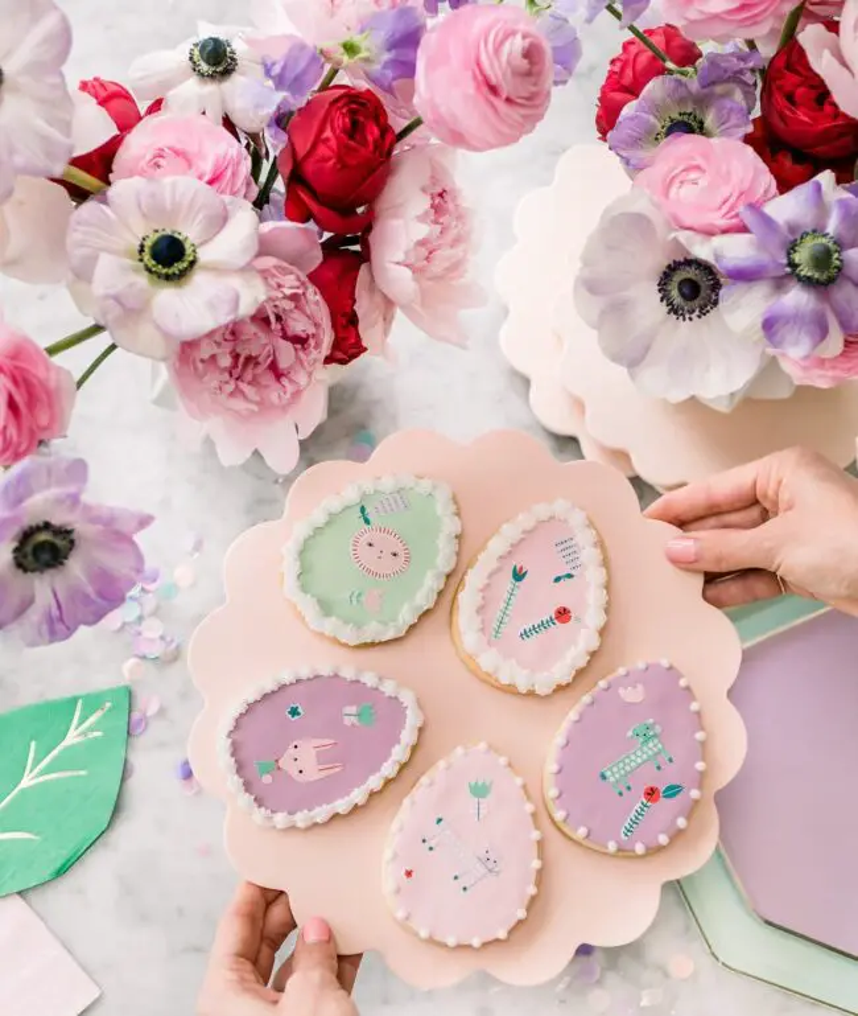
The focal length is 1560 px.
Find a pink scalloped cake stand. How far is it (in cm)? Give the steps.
Location: (467, 708)
Edges: (364, 950), (574, 463)
Size in pixels = √((574 - 364)² + (950 - 463)²) = 530 px
Actual size ≈ 26.3 cm
Distance = focal length · actual size / size in pixels = 1560 · 26.3 / 530 = 77.4 cm
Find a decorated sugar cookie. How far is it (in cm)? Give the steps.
Location: (463, 852)
Edges: (448, 945), (482, 744)
Size in pixels = √((482 - 448)² + (945 - 744)²) = 204 px
Actual size ≈ 9.9 cm
Distance = focal length · actual size / size in pixels = 1560 · 9.9 / 204 = 75.7 cm
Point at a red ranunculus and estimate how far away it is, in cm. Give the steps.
Location: (337, 159)
Edges: (322, 227), (353, 89)
Size in pixels = √((353 - 322)² + (227 - 89)²) = 141 px
Actual size ≈ 5.6 cm
Distance = focal length · actual size / size in pixels = 1560 · 5.6 / 141 = 62.0 cm
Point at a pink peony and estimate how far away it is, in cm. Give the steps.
Location: (262, 371)
Edges: (225, 464), (301, 274)
Size in pixels = √((301 - 225)² + (464 - 274)²) = 205 px
Actual size ≈ 8.2 cm
Distance = focal length · actual size / size in pixels = 1560 · 8.2 / 205 = 62.4 cm
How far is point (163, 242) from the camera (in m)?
0.579
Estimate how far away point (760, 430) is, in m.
0.844
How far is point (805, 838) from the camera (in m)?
0.837
